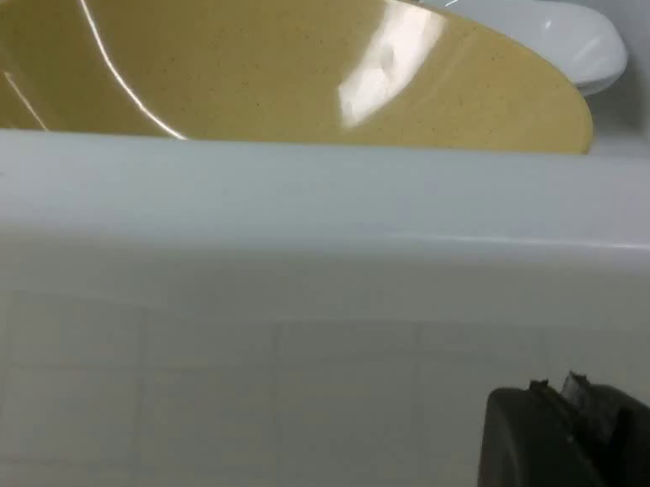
pixel (207,302) observed depth:
0.14 metres
pixel (543,146) observed depth:
0.27 metres
pixel (164,378) observed depth:
0.19 metres
pixel (266,336) observed depth:
0.17 metres
pixel (243,167) observed depth:
0.14 metres
pixel (363,136) observed depth:
0.34 metres
pixel (414,65) depth value:
0.34 metres
